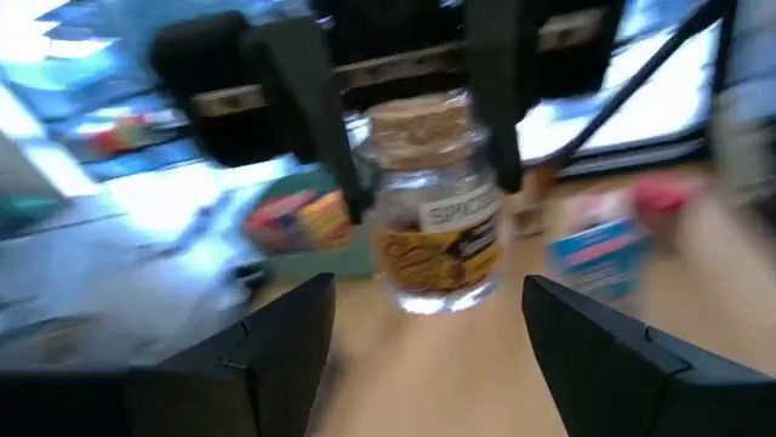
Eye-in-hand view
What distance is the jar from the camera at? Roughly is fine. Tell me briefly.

0.11 m.

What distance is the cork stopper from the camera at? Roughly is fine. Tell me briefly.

0.10 m.

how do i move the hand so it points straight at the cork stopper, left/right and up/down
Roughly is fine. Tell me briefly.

Needs 0.00 m to the left and 0.04 m up to point at the cork stopper.

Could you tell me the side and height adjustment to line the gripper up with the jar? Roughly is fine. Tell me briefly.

Translate 0.00 m to the right and 0.02 m up.

